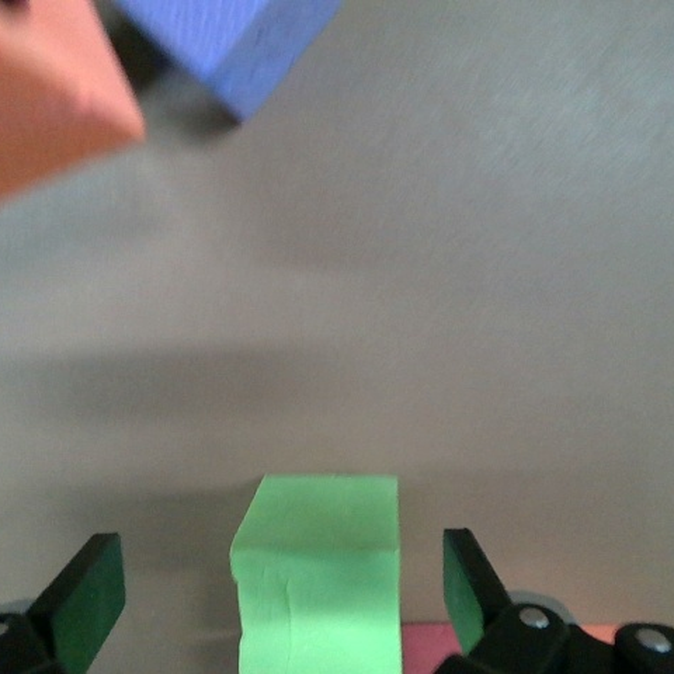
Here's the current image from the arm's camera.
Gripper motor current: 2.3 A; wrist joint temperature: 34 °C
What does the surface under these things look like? Plain, smooth and greyish
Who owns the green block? Can't tell from the photo
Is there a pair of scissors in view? No, there are no scissors in view.
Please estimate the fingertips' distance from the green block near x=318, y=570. 2.8 centimetres.
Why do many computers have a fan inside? The fan moves air to keep parts such as the processor from overheating.
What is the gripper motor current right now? The gripper motor current is 2.3 A.
